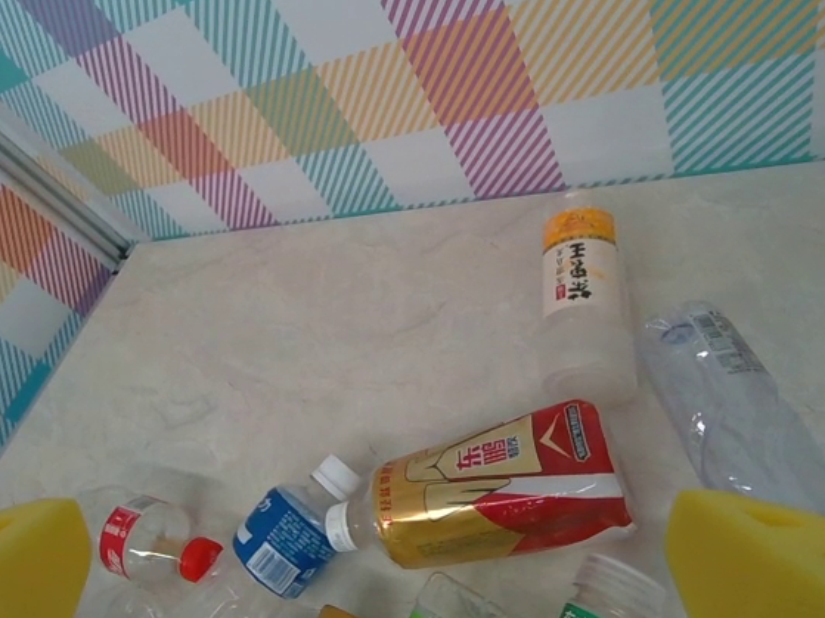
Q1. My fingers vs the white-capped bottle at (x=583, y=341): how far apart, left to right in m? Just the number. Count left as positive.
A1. -0.129

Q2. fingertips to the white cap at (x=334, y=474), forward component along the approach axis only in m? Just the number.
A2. 0.233

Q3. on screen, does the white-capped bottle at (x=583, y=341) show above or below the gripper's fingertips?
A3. above

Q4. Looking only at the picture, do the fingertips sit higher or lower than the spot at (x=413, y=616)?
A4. higher

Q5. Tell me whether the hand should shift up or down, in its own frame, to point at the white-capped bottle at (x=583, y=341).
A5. down

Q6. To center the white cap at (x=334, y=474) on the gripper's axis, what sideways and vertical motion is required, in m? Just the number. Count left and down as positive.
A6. (0.023, 0.202)

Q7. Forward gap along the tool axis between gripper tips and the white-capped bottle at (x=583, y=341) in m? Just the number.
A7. 0.237

